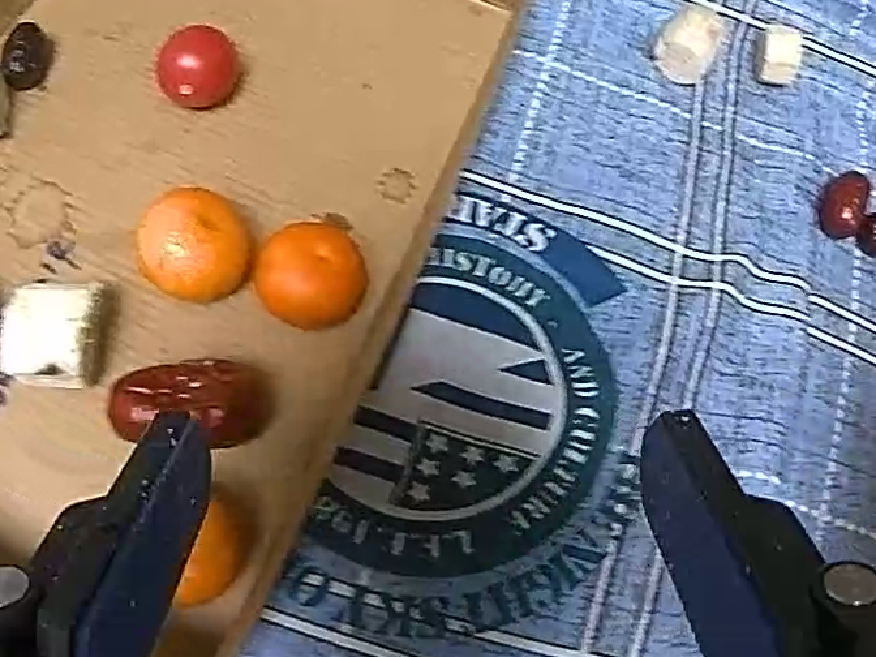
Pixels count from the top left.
**Question:** Say right or left: which way should the tomato @ (194, 65) move to be centred horizontally in this photo?
**Answer:** right

**Question:** Does the tomato @ (194, 65) have a width below 5 cm? Return a boolean.
**Answer:** true

**Question:** To end up at the shallow cardboard tray @ (368, 7), should the tomato @ (194, 65) be nudged left or right?
**Answer:** right

